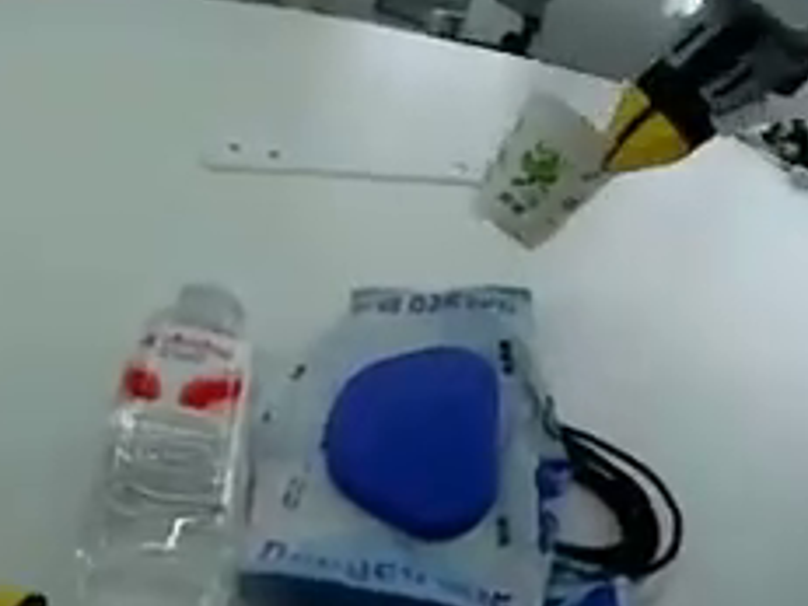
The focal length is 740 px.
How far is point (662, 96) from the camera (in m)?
0.39
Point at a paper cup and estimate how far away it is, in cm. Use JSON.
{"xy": [547, 169], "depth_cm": 41.4}
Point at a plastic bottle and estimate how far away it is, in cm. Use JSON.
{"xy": [159, 548], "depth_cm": 20.0}
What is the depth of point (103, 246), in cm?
39.2
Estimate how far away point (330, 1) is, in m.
3.24
